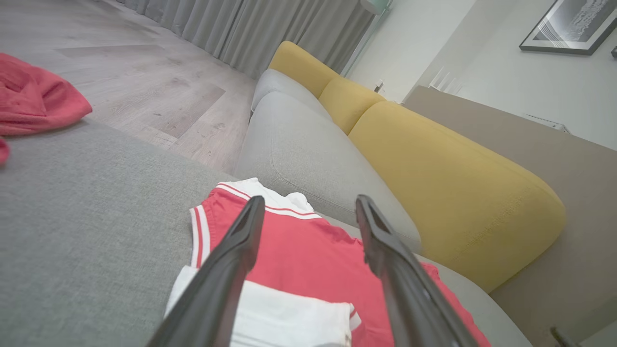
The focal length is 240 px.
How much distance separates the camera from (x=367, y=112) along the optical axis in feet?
5.036

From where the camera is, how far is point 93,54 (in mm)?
1234

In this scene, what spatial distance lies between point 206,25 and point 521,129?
347.0cm

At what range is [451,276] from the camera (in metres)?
0.520

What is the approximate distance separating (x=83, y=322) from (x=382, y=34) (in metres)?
3.306

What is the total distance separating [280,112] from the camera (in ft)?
3.275

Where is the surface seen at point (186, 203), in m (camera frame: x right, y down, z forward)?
(-0.128, 0.020, 0.245)

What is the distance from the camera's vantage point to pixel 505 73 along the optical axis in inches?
56.23

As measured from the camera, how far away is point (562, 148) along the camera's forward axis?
2.632 ft

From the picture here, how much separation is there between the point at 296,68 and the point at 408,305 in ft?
9.113

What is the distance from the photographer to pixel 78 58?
3.661 ft

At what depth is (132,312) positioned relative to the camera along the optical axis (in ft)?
0.466

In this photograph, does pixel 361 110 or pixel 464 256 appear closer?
pixel 464 256

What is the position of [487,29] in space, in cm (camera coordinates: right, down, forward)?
(127.0, -110.1, 160.3)

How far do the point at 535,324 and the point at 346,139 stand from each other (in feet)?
3.286

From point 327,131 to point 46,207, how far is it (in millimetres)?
984

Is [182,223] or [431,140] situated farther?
[431,140]

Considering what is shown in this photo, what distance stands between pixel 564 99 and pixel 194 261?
1.679 meters

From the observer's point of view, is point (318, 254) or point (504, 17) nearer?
point (318, 254)

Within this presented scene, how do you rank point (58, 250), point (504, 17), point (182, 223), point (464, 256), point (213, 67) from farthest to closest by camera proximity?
1. point (213, 67)
2. point (504, 17)
3. point (464, 256)
4. point (182, 223)
5. point (58, 250)

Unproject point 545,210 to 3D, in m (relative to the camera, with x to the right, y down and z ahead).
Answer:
(0.652, 0.073, 0.622)

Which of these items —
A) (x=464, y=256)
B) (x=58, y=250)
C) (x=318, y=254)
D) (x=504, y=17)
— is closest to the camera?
(x=58, y=250)

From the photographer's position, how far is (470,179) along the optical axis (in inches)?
28.82
